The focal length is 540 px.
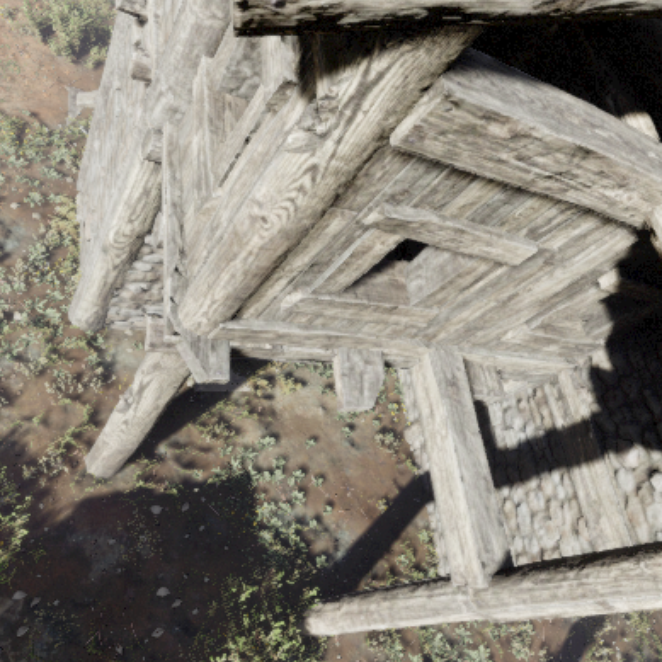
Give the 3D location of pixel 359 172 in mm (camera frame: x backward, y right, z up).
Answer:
(-3007, 170, 869)

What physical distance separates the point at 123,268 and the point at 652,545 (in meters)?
6.55

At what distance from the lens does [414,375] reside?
5.73 meters

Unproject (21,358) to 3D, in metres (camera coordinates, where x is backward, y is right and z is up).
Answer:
(-8.25, -4.39, -0.40)

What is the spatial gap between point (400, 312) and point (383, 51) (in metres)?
2.57

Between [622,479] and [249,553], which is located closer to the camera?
[622,479]

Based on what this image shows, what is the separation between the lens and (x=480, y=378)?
19.4 ft

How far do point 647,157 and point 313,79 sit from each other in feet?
6.98

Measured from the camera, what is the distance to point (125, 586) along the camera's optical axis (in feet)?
23.2

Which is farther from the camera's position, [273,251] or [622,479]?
[622,479]

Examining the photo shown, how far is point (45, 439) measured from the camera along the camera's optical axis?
776cm

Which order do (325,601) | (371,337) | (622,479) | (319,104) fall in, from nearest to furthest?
(319,104), (371,337), (622,479), (325,601)

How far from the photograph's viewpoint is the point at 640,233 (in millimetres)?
3978

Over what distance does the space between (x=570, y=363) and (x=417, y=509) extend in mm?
3783

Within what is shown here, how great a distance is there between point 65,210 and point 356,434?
6.09 metres

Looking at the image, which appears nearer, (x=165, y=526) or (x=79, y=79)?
(x=165, y=526)

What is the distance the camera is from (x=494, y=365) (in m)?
6.11

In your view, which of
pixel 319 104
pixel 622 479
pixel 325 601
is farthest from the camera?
pixel 325 601

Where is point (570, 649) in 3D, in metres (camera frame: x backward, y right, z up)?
(-8.58, 3.98, -5.26)

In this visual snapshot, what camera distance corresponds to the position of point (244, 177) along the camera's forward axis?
12.3 ft

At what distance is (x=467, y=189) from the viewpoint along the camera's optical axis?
3272mm

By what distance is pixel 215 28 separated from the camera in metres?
4.45

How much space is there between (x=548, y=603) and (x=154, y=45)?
6.18 meters
